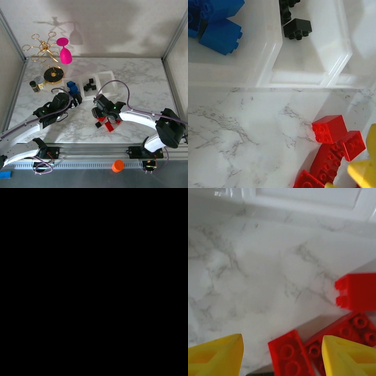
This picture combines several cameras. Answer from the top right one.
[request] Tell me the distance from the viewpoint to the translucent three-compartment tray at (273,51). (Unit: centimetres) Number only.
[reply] 22.1
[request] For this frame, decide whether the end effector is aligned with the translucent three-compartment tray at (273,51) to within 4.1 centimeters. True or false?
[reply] true
